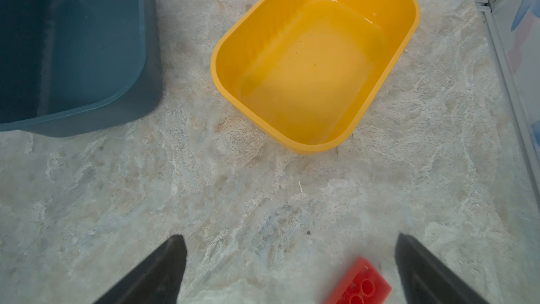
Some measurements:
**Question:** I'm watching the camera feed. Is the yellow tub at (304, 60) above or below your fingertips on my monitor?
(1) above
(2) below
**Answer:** 1

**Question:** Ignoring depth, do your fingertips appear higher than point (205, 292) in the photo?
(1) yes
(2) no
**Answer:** 1

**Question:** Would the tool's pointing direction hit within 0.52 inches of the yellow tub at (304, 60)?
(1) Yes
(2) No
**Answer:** 2

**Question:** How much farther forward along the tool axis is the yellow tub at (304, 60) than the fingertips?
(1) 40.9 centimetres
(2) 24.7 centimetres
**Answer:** 2

